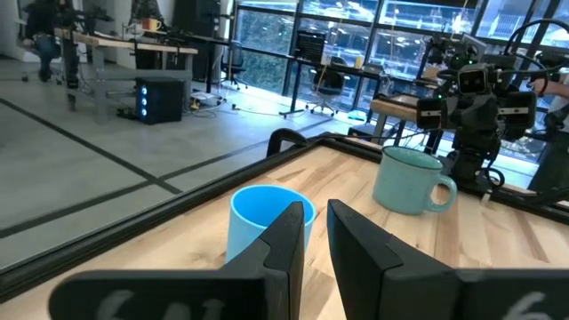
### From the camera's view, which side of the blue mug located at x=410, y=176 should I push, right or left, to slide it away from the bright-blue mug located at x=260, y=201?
Left.

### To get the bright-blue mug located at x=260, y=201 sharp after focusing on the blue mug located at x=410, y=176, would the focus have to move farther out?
No.

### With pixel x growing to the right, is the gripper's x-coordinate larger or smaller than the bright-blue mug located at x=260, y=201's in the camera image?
Larger.

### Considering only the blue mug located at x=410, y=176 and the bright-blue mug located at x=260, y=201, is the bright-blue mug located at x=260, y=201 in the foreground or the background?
The foreground.

